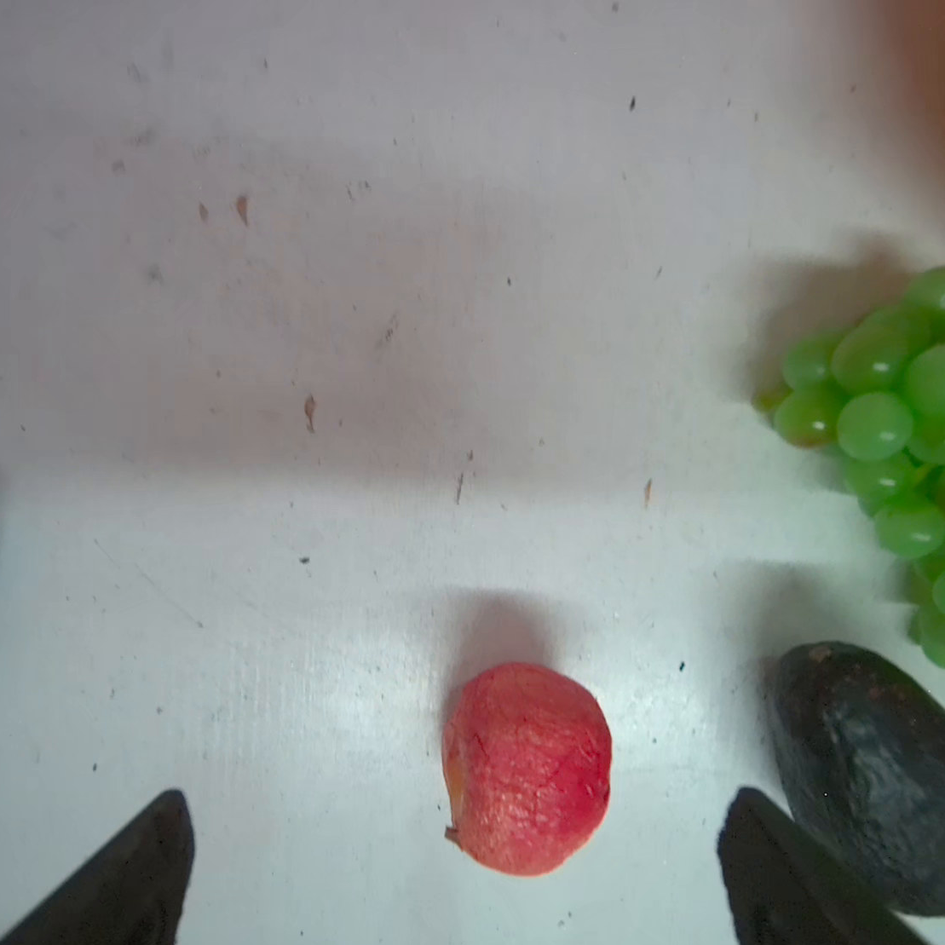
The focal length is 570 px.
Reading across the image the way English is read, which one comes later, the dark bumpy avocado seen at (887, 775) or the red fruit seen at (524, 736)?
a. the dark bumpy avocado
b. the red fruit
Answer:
a. the dark bumpy avocado
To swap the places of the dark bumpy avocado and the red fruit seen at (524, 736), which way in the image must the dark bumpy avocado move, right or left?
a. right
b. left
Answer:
b. left
